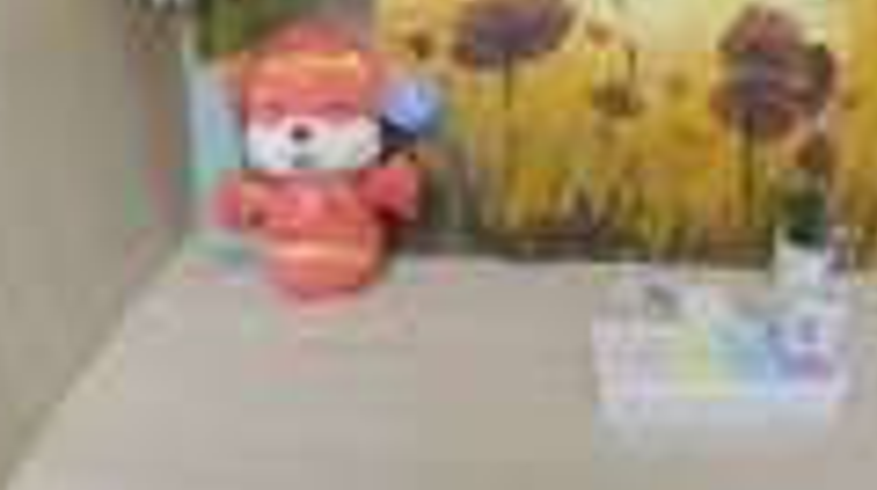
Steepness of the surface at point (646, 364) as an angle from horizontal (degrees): 1
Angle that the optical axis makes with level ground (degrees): 30
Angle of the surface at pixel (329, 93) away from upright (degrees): 31
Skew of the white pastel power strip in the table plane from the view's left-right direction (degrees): 6
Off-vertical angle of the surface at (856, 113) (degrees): 11
